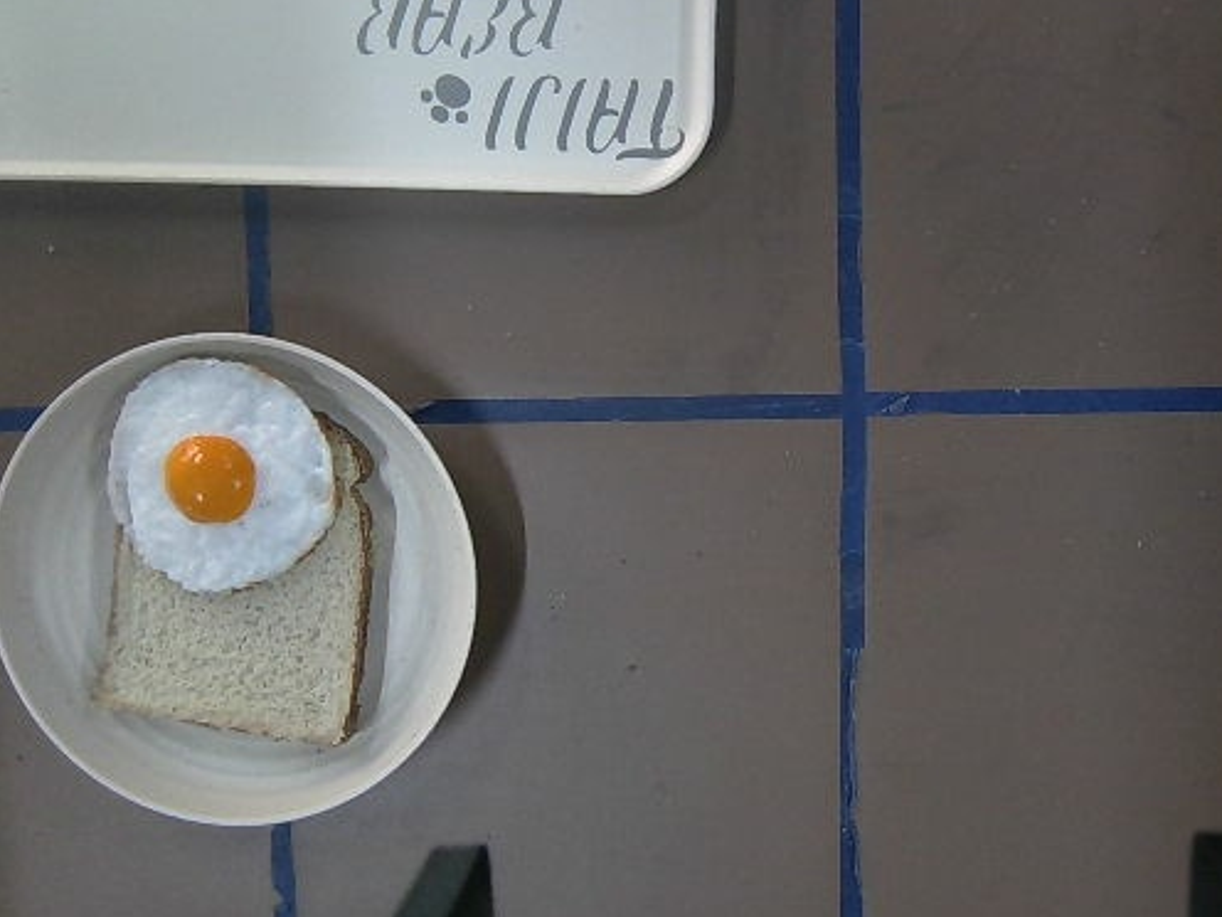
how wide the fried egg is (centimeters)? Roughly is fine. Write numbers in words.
nine centimetres

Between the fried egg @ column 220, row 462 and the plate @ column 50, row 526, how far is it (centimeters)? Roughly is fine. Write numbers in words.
nine centimetres

